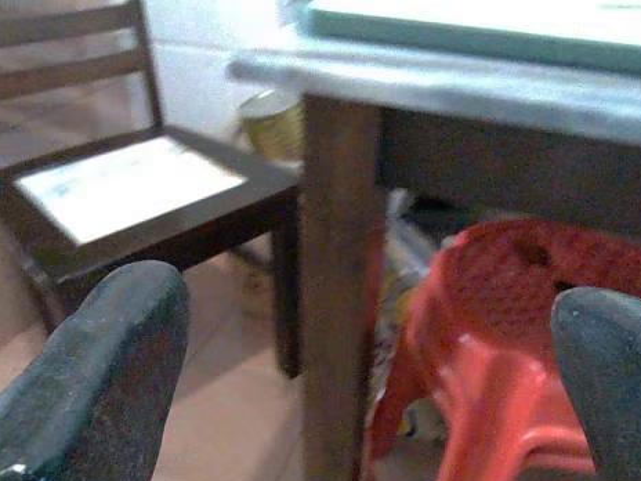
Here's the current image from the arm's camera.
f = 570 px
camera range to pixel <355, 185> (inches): 17.5
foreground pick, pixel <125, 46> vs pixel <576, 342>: pixel <576, 342>
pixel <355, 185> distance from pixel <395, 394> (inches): 19.5
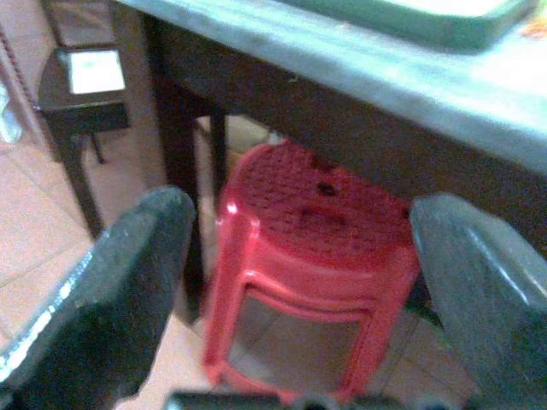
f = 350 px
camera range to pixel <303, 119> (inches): 10.9
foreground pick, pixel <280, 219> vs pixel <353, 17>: pixel <353, 17>
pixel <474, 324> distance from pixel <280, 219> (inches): 15.0
